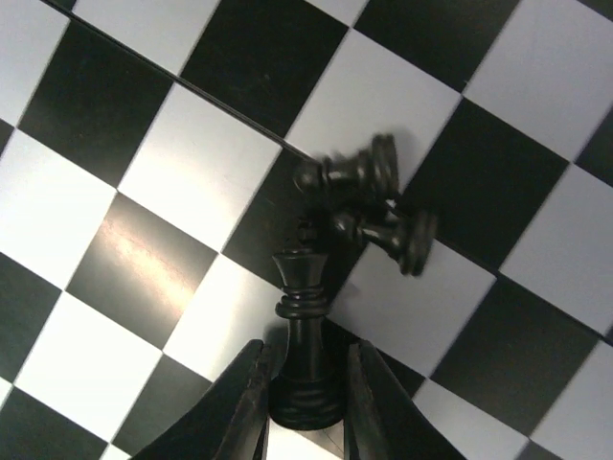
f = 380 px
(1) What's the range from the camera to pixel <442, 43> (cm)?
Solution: About 9.0 cm from the camera.
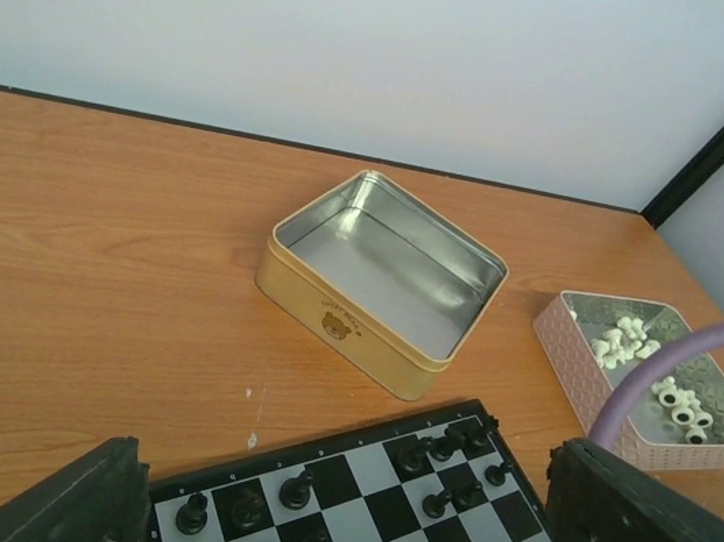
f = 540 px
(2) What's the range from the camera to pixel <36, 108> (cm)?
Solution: About 52.3 cm from the camera.
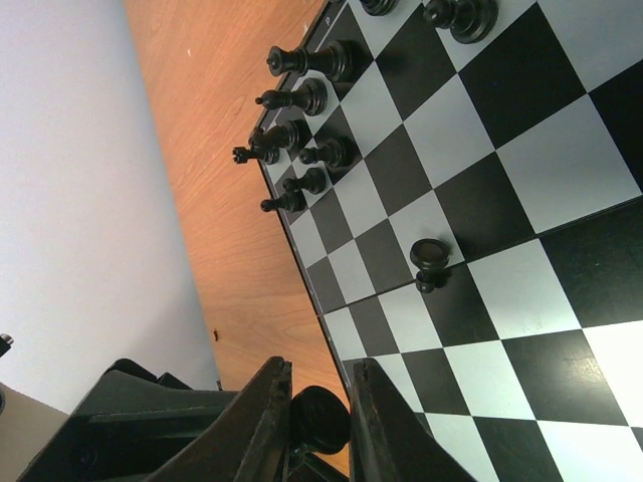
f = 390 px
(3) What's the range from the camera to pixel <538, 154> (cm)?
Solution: About 12.3 cm from the camera.
